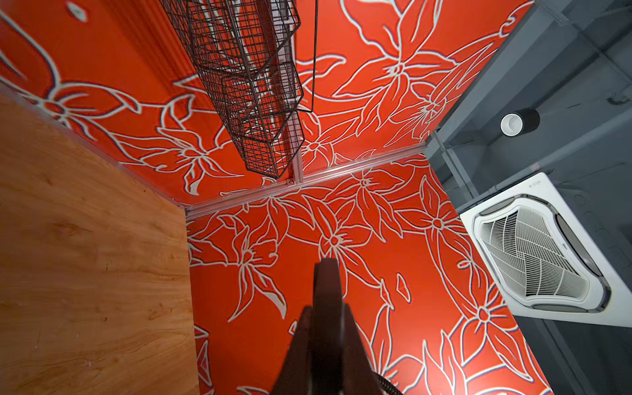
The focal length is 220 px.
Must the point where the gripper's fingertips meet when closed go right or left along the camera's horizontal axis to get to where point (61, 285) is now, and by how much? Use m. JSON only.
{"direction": "left", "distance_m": 0.354}

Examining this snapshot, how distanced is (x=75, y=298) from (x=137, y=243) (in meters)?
0.16

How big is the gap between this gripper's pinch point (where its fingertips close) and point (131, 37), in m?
0.43

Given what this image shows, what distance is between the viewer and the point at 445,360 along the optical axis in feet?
2.15

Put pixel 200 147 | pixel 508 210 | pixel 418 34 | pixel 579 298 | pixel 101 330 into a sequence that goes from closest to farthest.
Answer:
pixel 101 330
pixel 418 34
pixel 200 147
pixel 579 298
pixel 508 210

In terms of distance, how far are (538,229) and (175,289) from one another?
2239mm

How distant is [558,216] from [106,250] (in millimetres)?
2275

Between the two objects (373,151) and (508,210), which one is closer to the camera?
(373,151)

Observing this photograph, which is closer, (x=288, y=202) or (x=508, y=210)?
(x=288, y=202)

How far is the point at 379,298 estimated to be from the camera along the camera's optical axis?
0.71m

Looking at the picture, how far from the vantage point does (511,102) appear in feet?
7.78

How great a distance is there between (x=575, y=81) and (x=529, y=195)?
114.7 centimetres

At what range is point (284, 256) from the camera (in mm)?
755

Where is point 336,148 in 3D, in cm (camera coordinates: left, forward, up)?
(-5.7, 74.3, 13.4)

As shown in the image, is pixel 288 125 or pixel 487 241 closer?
pixel 288 125

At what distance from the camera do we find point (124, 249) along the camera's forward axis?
1.407 feet

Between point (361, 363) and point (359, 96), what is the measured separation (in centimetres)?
57.3

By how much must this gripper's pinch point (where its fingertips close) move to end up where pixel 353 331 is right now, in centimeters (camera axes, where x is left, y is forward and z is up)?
(-1.1, -1.9, 0.5)

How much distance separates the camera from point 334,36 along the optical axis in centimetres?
40.3

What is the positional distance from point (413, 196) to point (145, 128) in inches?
32.86

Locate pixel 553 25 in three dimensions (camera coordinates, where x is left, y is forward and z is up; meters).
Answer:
(-1.658, 1.564, 1.099)

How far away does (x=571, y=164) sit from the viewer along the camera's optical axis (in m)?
1.66

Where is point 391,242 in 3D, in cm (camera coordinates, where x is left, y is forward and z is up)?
(-25.3, 78.3, -17.0)

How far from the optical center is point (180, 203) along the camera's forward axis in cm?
73.3

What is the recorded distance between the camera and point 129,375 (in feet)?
1.22

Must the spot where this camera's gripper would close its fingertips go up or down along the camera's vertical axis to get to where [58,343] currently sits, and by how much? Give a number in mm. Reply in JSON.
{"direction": "down", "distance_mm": 132}

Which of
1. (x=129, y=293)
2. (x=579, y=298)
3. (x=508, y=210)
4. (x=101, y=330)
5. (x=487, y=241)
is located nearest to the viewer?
(x=101, y=330)
